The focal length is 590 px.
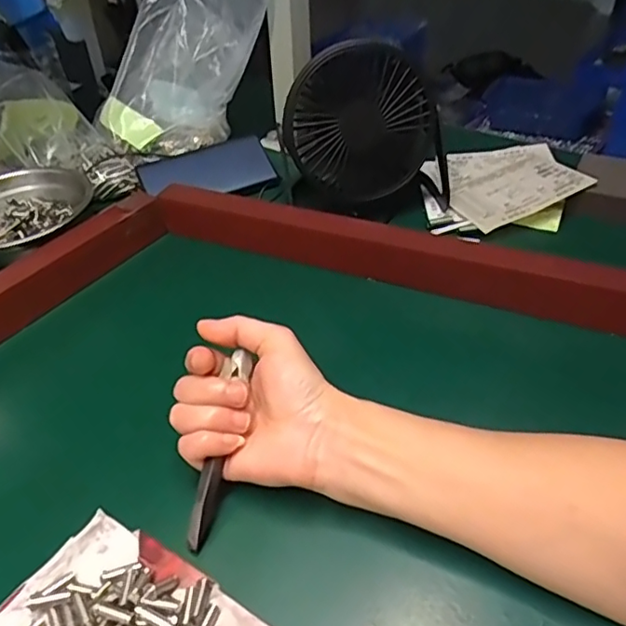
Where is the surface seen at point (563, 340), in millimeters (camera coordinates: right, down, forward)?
(182, 20, 427)

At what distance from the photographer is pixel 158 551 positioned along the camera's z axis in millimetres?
307

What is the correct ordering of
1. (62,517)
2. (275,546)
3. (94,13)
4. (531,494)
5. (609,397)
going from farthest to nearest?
(94,13)
(62,517)
(609,397)
(275,546)
(531,494)

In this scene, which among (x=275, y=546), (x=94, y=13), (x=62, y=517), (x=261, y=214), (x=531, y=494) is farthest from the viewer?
(x=94, y=13)

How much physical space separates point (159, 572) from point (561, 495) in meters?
0.198

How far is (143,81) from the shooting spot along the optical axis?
0.596m

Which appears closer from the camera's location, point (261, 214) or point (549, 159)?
point (261, 214)

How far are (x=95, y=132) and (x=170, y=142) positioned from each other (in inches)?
3.15

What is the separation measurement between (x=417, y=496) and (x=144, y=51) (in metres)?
0.524

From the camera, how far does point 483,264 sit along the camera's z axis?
414 mm

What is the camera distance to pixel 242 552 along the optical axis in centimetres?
32.3

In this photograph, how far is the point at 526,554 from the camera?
0.270m

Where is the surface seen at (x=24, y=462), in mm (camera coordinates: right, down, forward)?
(-262, 136, 533)

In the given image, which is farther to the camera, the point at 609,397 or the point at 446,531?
the point at 609,397

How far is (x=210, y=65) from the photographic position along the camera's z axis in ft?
1.977

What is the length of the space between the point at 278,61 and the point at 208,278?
228mm

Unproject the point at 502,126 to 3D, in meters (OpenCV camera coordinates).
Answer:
(0.574, -0.565, 1.779)

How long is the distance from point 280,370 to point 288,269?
195 mm

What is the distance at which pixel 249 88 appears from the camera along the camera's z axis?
60.2cm

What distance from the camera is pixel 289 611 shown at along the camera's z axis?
1.020ft

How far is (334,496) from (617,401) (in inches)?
9.64

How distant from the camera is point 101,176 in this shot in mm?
573
